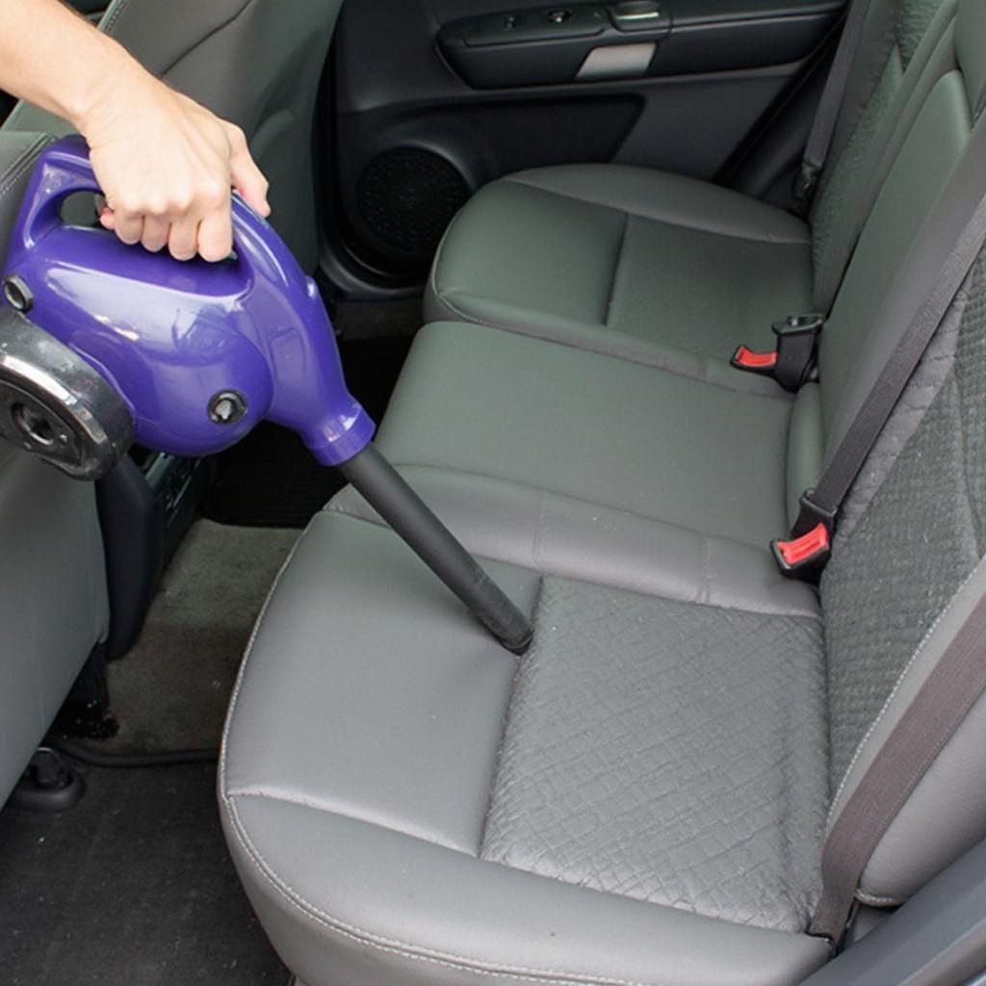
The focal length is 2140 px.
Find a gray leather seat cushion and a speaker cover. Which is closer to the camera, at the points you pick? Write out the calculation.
Gray leather seat cushion: at (591, 428), depth: about 233.1 cm
Speaker cover: at (410, 198), depth: about 300.1 cm
Compare the depths: 233.1 < 300.1
Closer to the camera: gray leather seat cushion
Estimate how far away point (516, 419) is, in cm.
232.7
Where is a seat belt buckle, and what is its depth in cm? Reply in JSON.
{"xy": [786, 351], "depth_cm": 246.1}
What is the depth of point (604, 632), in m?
2.071
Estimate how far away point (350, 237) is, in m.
3.064
